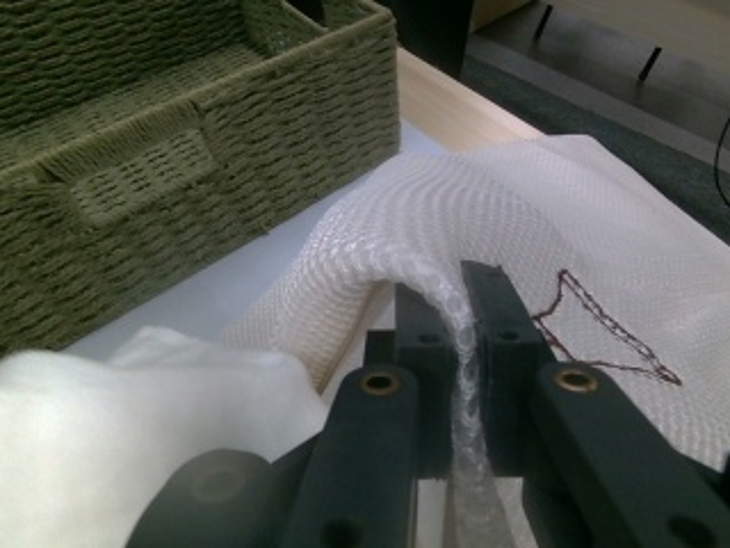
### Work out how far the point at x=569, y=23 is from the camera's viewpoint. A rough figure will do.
Depth: 173 centimetres.

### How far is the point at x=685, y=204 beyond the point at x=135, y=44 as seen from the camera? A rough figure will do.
69 centimetres behind.

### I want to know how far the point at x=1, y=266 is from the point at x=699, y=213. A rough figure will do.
It's about 135 centimetres.

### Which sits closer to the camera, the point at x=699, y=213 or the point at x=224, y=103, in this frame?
It looks like the point at x=224, y=103 is nearer.

